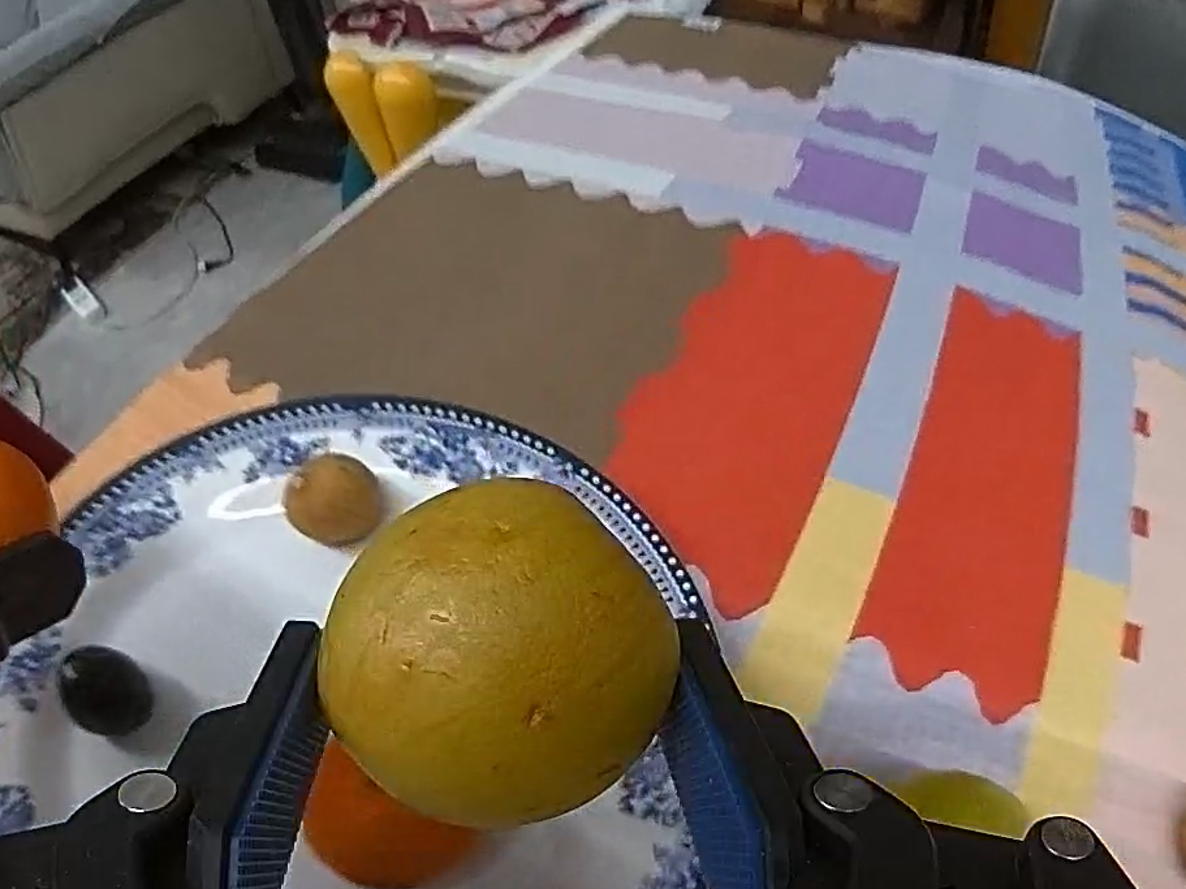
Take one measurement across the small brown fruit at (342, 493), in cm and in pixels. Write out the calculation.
Physical span ≈ 2.7 cm
Endpoints: (302, 534), (368, 468)
Apparent span = √((368 - 302)² + (534 - 468)²) = 93 px
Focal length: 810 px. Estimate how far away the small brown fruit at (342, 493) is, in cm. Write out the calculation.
Distance = focal length × physical span / apparent span = 810 × 2.7 / 93 = 23.5 cm
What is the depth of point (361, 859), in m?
0.149
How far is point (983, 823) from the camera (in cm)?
12.2
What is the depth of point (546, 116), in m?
0.418
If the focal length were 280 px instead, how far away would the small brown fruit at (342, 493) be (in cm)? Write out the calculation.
Distance = focal length × physical span / apparent span = 280 × 2.7 / 93 = 8.1 cm
